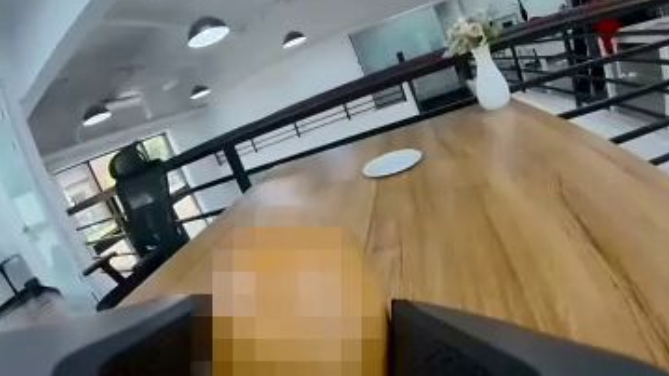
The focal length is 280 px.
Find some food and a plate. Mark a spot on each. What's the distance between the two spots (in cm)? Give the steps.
Food: at (297, 339), depth ≈ 7.7 cm
Plate: at (392, 164), depth ≈ 69.2 cm
Difference in the image plane ≈ 24.2 cm
Depth difference = 69.2 - 7.7 = 61.5 cm
Total distance = sqrt(difference in the image plane^2 + depth difference^2) = sqrt(24.2^2 + 61.5^2) = 66.1 cm
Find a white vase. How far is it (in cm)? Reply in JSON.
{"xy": [491, 79], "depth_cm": 77.0}
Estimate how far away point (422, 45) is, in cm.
548.1
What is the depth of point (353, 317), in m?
0.084
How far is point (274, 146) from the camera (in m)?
7.109
